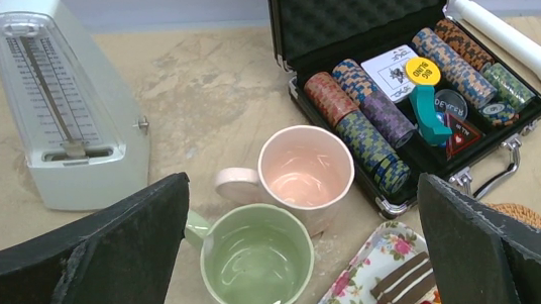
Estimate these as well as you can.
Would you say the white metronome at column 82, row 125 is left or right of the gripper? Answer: Left
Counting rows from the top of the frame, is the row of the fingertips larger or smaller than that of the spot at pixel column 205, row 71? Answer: Larger
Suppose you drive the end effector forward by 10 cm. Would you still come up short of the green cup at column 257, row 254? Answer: No
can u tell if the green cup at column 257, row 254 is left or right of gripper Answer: Left
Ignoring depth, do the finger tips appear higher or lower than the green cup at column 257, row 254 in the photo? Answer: Higher
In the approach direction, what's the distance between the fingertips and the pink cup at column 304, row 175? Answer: 16.2 cm
